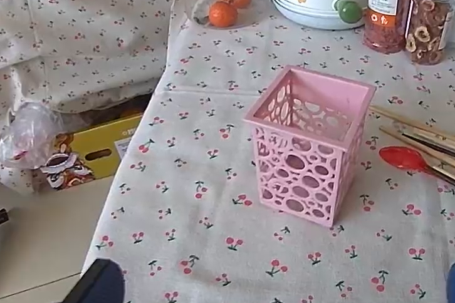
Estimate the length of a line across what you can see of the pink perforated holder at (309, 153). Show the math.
True size ~ 12.1 cm
Opposite edges: (284, 213), (317, 72)
Size in pixels = sqrt((317 - 284)**2 + (213 - 72)**2) = 145 px
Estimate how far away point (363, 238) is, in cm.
31.0
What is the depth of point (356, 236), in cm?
31.2
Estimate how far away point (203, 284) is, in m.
0.281
